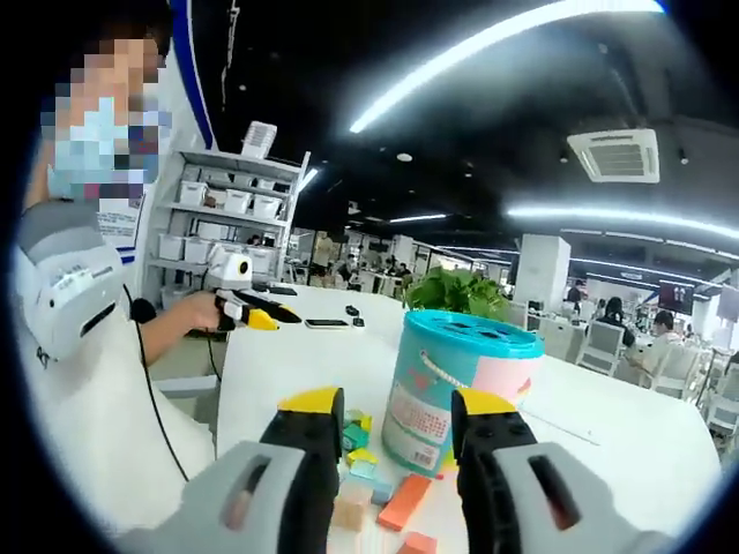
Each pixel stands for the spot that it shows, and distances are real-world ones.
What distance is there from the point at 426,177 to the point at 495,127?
74.88 inches

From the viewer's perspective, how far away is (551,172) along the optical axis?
248.7cm

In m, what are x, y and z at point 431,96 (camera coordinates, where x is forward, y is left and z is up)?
(1.898, -0.423, 1.877)

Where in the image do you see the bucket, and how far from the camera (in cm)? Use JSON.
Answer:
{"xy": [460, 381], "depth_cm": 23.2}

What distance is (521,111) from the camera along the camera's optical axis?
1.668 meters

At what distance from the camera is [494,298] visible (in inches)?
28.56

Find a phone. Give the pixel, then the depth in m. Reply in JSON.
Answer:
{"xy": [323, 324], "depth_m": 0.842}

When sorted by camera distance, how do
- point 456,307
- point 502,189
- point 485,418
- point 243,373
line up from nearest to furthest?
point 485,418 < point 243,373 < point 456,307 < point 502,189

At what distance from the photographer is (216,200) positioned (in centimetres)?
295.1

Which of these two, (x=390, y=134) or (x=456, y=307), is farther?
(x=390, y=134)

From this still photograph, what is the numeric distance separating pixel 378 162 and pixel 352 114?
1281 mm

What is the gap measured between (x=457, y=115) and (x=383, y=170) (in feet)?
6.782

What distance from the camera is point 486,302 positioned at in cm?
70.6

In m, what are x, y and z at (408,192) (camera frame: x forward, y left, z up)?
(4.754, -0.388, 1.847)

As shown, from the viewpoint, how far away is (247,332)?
609mm

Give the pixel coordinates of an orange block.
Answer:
(404, 501)

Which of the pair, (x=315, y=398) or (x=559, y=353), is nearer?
(x=315, y=398)

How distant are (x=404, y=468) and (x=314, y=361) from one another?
0.363 metres

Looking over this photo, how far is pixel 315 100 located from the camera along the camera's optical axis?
2211 millimetres

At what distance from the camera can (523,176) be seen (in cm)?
290.1
